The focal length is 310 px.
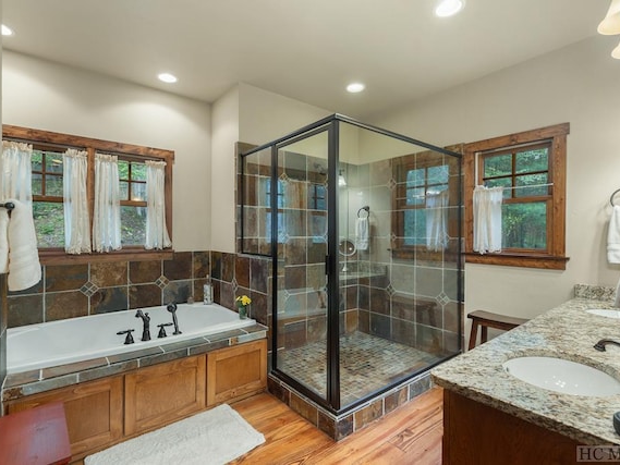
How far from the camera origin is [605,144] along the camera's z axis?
2.40m

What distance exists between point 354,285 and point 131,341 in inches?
85.5

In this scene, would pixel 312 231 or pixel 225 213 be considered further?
pixel 225 213

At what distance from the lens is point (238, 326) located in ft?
9.13

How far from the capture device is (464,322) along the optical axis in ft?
10.6

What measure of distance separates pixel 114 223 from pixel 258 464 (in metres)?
2.42

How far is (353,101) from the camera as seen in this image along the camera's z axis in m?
3.62

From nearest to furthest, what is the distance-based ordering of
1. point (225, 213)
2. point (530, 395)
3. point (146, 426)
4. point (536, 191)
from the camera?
1. point (530, 395)
2. point (146, 426)
3. point (536, 191)
4. point (225, 213)

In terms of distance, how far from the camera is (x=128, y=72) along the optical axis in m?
2.84

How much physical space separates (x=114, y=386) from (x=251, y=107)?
2681 mm

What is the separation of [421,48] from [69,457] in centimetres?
330

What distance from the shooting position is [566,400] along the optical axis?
0.95 metres

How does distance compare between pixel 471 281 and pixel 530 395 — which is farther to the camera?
pixel 471 281

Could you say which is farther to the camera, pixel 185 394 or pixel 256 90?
pixel 256 90

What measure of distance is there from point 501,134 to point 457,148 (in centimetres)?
41

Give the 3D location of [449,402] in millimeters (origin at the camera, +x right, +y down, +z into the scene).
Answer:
(490, 599, 1102)

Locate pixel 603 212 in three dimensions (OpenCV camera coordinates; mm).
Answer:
(2212, -148, 2405)

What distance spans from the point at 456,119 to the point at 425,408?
2.75 m

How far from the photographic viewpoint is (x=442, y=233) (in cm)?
331

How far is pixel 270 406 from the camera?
2523 millimetres

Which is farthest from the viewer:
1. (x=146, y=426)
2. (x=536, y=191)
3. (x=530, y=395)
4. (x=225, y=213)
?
(x=225, y=213)

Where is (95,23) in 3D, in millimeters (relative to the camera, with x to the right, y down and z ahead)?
(-1553, -1512, 2170)

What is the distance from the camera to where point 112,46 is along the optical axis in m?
2.44
